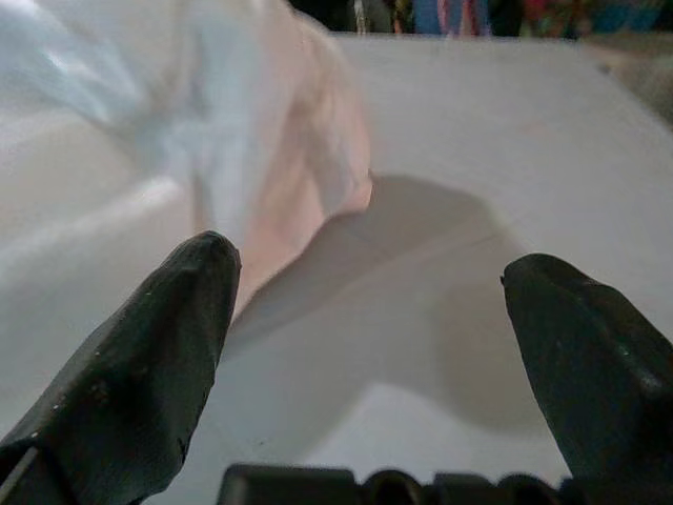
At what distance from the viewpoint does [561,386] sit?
8.0 cm

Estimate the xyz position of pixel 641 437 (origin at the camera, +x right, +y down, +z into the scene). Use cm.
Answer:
(4.5, 2.8, 6.3)

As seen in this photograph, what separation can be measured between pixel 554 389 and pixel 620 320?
0.020 metres

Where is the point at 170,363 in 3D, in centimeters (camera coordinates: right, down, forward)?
(-2.6, 1.8, 6.8)

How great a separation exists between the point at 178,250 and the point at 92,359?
0.033 m

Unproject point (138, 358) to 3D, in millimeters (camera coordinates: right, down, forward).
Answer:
(-28, 16, 62)

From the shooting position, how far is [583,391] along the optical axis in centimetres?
7.4

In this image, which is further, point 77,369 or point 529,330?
point 529,330

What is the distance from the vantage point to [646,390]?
0.062 meters

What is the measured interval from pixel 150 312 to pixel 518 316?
0.077 m

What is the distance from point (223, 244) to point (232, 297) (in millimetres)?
13

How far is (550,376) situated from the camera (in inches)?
3.30

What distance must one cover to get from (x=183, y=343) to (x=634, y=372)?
0.071 m

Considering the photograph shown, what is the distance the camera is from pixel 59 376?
0.060m

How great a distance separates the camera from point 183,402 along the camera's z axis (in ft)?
0.240

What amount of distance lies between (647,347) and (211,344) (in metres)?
0.076

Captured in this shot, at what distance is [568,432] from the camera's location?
0.078 m

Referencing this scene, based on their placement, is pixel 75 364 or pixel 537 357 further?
pixel 537 357

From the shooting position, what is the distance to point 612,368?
0.067 metres

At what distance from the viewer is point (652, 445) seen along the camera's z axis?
0.063 meters
